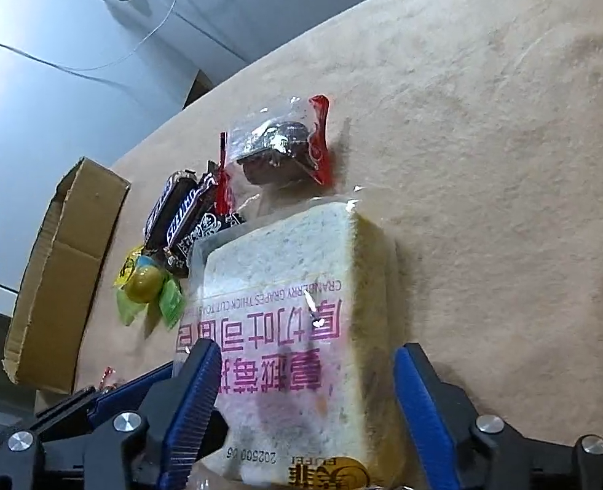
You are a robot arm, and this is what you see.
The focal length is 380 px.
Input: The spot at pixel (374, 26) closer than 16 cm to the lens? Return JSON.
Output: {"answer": false}
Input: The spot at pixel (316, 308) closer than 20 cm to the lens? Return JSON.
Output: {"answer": true}
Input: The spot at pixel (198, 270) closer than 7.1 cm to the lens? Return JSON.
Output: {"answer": false}
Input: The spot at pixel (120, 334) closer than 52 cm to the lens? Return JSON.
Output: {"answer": true}
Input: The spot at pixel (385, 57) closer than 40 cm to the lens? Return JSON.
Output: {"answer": true}
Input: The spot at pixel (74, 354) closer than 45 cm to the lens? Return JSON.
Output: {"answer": true}
